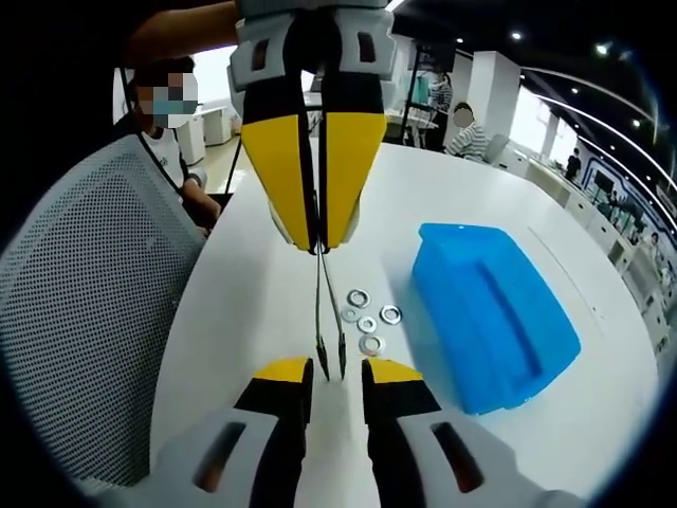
Question: Say whether the bench at (249,319) is located less than 8 cm from the camera that shot this. True or false?
Answer: false

Question: I need to know if the blue container at (492,319) is closer than 10 cm to the camera. True or false?
Answer: false

Question: camera to the washers at (366,323) distance pls
Round it. Answer in a sentence.
Answer: It's about 17 cm away.

Question: Camera distance of the point at (400,259)? Round it. Tell me briefly.
Answer: Close to 23 cm.

Question: Work out how far the blue container at (492,319) is from the point at (289,366). Round it. Answer in a sentence.
Answer: That's roughly 19 cm.

Question: how far away is the point at (269,310) from the camera in this shot
Round it. Tell me briefly.
Answer: 17 cm, roughly.

Question: Estimate the distance from the camera to the point at (261,319). Round it. Tell me briefly.
Answer: Close to 17 cm.

